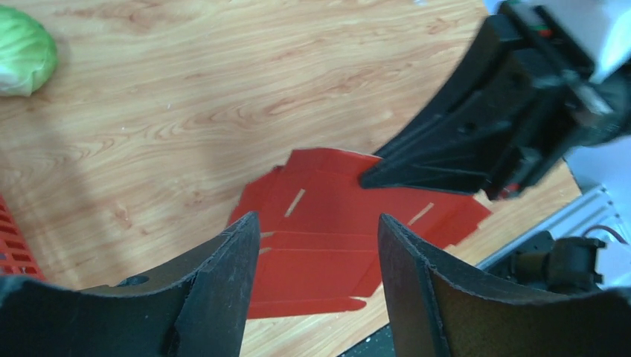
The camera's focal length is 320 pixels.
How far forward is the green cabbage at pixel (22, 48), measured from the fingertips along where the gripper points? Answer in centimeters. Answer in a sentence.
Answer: The along-axis distance from the fingertips to the green cabbage at pixel (22, 48) works out to 24.4 centimeters.
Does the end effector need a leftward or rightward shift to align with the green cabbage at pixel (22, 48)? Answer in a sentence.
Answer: With respect to the fingers, the green cabbage at pixel (22, 48) is located on the left.
